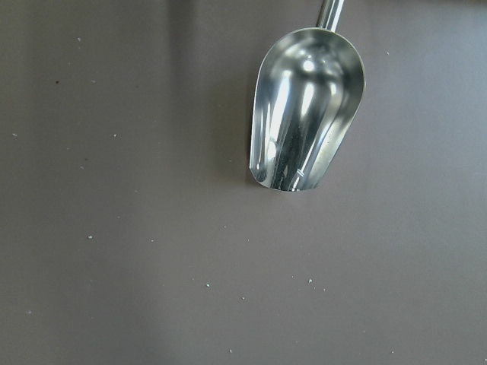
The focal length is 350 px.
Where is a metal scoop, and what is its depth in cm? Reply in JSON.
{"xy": [304, 111], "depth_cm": 33.4}
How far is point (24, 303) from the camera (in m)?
0.315
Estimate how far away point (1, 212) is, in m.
0.310
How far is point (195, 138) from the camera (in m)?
0.337
